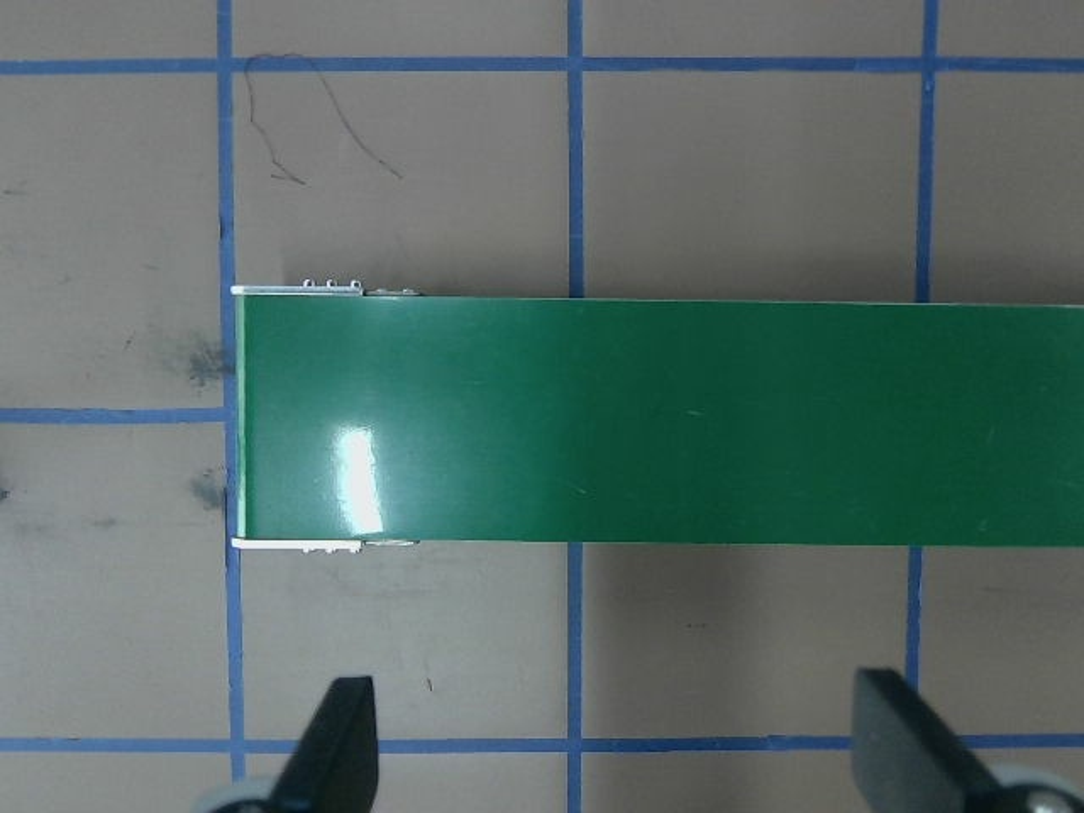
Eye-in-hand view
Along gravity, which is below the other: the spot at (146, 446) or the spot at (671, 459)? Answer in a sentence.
It's the spot at (146, 446).

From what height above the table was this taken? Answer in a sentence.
The camera is at 54.9 centimetres.

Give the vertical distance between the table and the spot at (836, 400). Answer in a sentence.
Its height is 6.9 centimetres.

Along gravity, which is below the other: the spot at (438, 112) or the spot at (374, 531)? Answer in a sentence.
It's the spot at (438, 112).

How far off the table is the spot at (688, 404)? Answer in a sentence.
Its height is 6.9 centimetres.

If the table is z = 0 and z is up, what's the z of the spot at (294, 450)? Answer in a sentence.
Its height is 6.9 centimetres.

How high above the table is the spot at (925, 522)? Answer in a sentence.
Its height is 6.8 centimetres.

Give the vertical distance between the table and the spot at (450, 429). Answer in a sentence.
Its height is 6.9 centimetres.

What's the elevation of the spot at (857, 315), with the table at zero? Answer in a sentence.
Its height is 6.9 centimetres.

